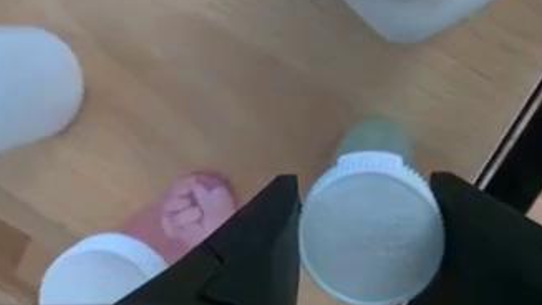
### Which one is farther, camera-wise: point (506, 10) or point (60, 138)?
A) point (60, 138) B) point (506, 10)
A)

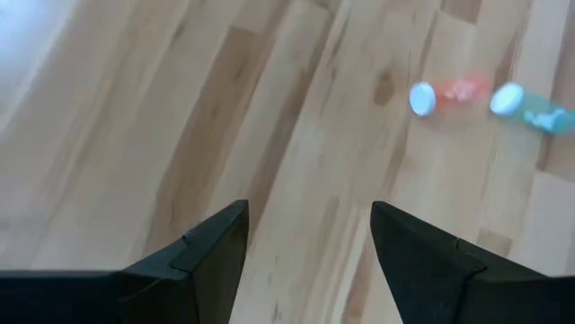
### Which one is farther, camera-wise: point (378, 291) or point (478, 252)?
A) point (378, 291) B) point (478, 252)
A)

